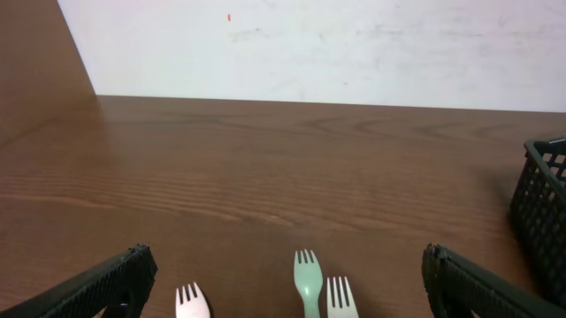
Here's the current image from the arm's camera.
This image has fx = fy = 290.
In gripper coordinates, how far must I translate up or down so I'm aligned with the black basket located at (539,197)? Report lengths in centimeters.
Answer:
8.3 down
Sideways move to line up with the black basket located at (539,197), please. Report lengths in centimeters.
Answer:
24.8 to the right
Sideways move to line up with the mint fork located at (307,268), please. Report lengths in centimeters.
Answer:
2.1 to the right
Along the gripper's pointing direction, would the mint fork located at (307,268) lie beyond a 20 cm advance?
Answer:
no
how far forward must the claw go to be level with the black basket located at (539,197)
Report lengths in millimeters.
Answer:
163
